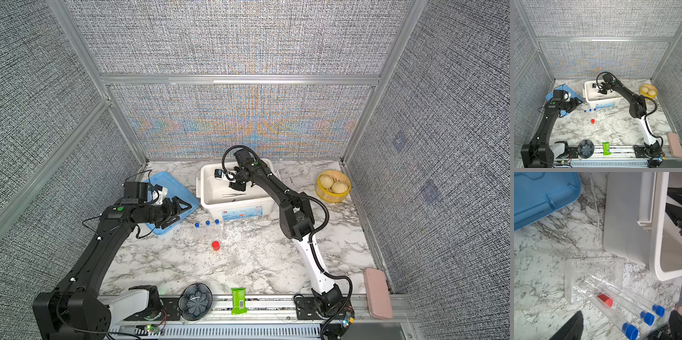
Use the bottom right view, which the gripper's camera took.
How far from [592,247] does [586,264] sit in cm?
4.1

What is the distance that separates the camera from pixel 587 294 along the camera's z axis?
0.279m

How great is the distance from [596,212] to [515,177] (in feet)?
0.445

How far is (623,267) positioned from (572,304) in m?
0.158

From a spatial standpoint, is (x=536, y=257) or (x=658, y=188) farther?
(x=536, y=257)

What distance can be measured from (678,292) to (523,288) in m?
0.758

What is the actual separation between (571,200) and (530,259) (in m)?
0.122

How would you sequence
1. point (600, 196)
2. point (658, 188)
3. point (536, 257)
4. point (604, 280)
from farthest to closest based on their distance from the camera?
point (604, 280) > point (600, 196) > point (536, 257) > point (658, 188)

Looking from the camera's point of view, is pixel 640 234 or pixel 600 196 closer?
pixel 640 234

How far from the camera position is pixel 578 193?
8.92 inches

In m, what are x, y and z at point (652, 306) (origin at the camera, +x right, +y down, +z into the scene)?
(0.100, 0.087, 0.181)

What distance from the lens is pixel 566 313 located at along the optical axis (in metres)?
0.262

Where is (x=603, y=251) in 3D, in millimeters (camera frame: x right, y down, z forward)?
(18, -10, 290)

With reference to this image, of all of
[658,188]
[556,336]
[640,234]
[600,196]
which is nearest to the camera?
[556,336]

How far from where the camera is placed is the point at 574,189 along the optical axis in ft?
0.754

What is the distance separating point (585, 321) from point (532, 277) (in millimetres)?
155

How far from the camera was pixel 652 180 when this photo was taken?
0.353 ft

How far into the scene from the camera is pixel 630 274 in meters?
0.352

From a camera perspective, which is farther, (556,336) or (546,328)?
(546,328)

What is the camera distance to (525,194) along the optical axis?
201mm

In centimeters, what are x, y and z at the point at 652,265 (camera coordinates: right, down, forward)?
(7.2, 1.1, 12.9)

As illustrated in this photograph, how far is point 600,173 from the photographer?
0.848 ft

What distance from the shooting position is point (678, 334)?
0.065 meters
